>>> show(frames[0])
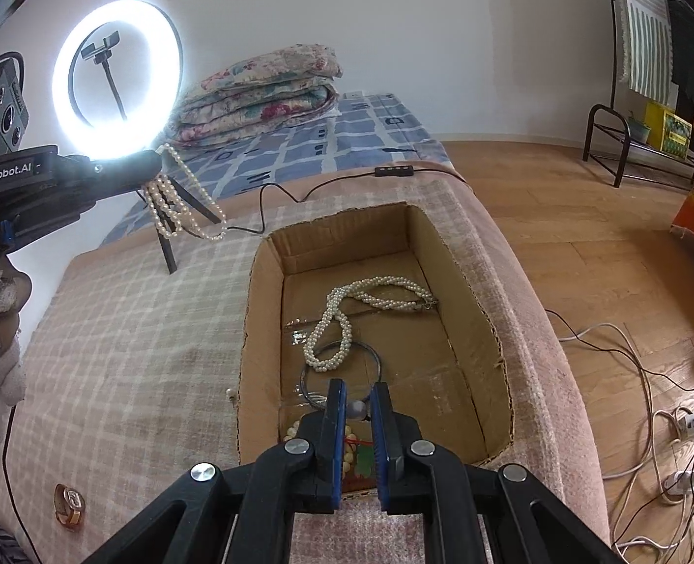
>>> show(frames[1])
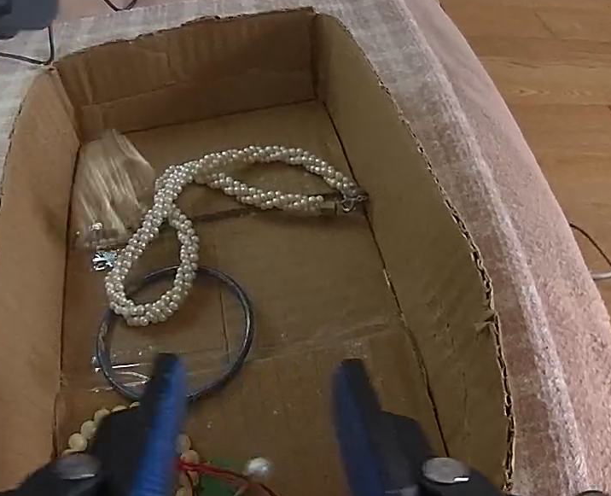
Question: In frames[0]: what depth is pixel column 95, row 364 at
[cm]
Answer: approx. 32.2 centimetres

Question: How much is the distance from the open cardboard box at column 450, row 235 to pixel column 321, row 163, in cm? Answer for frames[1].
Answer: approx. 10.2 centimetres

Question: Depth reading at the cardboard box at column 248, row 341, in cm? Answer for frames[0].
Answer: approx. 22.6 centimetres

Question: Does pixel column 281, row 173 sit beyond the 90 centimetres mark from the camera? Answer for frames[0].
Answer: no

